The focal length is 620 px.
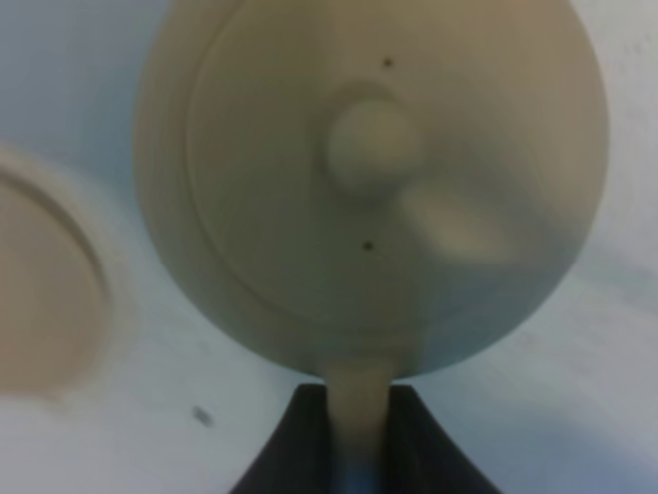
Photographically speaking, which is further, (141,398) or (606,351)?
(141,398)

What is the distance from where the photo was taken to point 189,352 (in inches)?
10.26

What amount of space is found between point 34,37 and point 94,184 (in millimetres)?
53

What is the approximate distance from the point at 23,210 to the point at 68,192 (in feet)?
0.067

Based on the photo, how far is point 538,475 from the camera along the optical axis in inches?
9.74

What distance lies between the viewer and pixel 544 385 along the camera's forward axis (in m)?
0.228

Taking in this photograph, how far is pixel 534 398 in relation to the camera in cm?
23.2

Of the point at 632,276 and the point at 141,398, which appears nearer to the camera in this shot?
the point at 632,276

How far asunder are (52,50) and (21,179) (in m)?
0.054

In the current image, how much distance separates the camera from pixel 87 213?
0.780 feet

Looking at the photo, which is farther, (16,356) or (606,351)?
(16,356)

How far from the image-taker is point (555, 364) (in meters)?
0.223

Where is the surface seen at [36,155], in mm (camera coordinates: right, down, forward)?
(-106, -32, 231)

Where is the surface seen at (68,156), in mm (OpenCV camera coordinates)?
(-94, -31, 228)

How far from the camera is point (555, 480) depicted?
9.70 inches

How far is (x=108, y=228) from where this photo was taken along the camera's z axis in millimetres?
240

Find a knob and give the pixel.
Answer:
(375,144)

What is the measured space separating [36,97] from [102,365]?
115mm
